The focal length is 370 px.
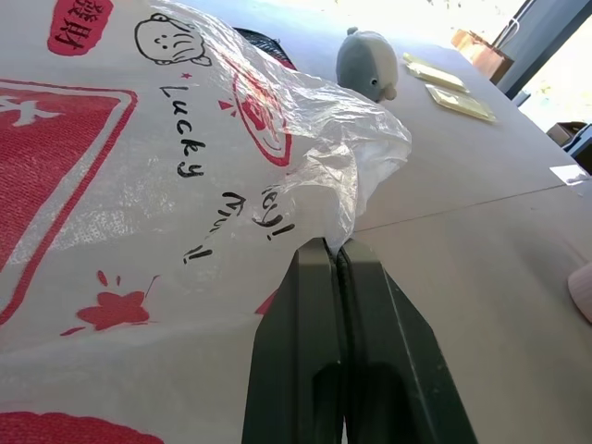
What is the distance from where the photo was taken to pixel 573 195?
0.524 metres

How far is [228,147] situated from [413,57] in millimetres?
593

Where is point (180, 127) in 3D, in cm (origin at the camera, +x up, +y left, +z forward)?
(3.2, 3.8, 12.1)

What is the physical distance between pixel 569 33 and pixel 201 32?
137.2 cm

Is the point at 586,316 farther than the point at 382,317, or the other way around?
the point at 586,316

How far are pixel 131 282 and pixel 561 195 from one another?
58.3 centimetres

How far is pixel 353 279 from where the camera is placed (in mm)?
74

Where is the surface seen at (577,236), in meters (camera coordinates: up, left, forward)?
(-0.014, -0.343, 0.438)

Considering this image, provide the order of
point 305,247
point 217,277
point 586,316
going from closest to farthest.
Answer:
point 305,247
point 217,277
point 586,316

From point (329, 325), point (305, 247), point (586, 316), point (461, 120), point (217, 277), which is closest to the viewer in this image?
point (329, 325)

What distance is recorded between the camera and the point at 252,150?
0.407ft

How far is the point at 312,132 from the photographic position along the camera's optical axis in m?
0.137

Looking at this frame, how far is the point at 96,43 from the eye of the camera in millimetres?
130

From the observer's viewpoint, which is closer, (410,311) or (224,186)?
(410,311)

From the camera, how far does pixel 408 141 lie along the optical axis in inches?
5.65

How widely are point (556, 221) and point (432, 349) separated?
0.483 metres

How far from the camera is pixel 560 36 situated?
109.3 cm

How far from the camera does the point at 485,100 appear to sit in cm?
63.4

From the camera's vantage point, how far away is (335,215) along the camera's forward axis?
0.348 feet

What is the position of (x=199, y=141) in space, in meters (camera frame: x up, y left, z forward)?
(0.028, 0.031, 0.120)

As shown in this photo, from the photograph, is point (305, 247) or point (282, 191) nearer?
point (305, 247)

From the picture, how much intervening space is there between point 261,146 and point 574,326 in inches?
13.66

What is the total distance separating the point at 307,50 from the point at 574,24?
3.553 feet
